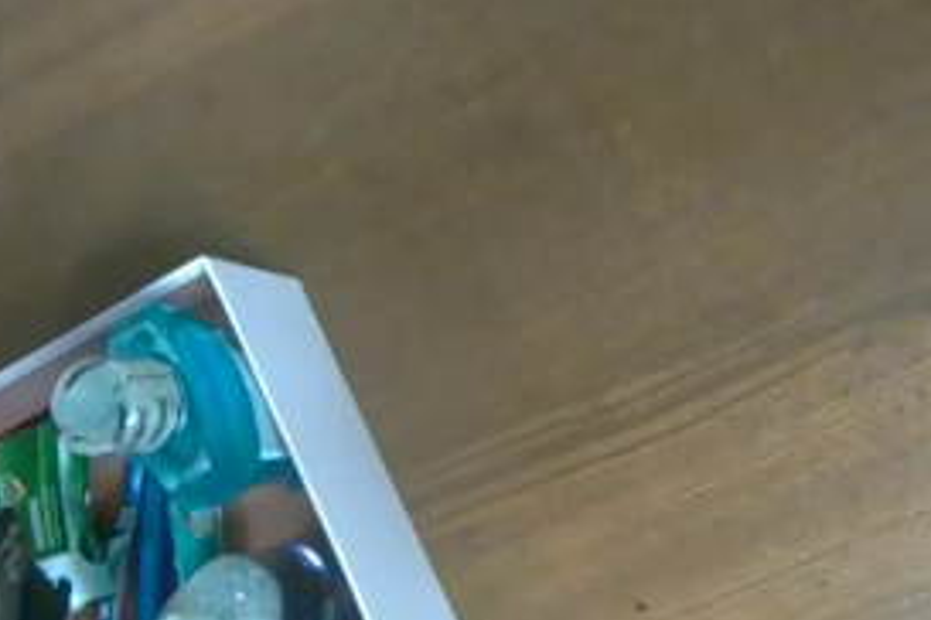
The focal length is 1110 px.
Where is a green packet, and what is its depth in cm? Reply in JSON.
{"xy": [35, 475], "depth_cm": 50.6}
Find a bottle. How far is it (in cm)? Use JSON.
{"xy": [155, 403], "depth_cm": 36.4}
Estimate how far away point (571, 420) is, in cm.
50.1
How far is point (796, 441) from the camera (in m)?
0.482
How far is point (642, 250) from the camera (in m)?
0.511
